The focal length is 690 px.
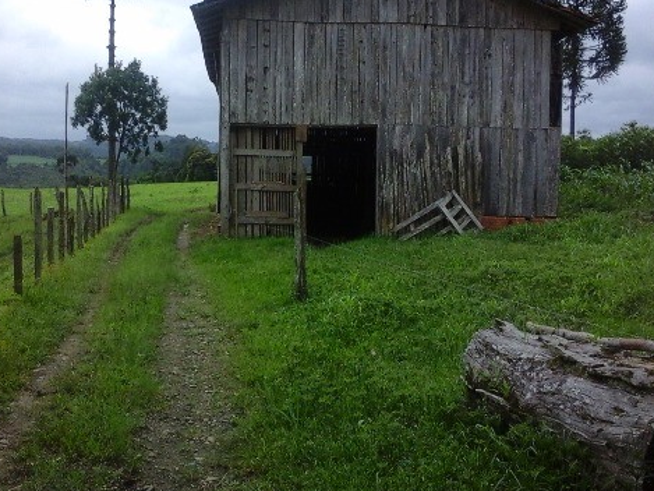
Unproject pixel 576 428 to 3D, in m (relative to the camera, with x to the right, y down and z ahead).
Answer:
(1.68, 1.24, 4.79)

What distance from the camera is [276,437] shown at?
5856 millimetres

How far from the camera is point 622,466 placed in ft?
14.4

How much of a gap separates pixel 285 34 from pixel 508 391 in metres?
12.9

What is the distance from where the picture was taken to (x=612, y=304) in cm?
935

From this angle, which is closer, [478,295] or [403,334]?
[403,334]

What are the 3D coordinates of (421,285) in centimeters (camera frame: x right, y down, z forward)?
(145, 61, 1078)

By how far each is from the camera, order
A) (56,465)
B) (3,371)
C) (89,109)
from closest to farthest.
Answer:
(56,465), (3,371), (89,109)

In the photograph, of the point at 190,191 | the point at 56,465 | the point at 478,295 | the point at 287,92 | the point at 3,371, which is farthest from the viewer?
the point at 190,191

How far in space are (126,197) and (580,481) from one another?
1265 inches

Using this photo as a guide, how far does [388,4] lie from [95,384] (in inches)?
503

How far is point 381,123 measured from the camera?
17.2m

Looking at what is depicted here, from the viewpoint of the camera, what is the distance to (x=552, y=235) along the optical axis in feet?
52.5

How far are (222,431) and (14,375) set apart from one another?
2569 mm

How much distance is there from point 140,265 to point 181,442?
349 inches

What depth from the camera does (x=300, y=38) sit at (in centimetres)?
1664

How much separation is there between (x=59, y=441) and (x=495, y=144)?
14.2m

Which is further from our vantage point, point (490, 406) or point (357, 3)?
point (357, 3)

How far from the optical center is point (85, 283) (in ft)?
40.9

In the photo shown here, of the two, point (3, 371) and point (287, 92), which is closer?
point (3, 371)

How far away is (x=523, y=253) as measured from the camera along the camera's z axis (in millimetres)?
13665

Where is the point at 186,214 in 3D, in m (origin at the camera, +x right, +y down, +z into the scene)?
(-6.38, -1.42, 31.20)

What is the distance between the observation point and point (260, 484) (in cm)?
513
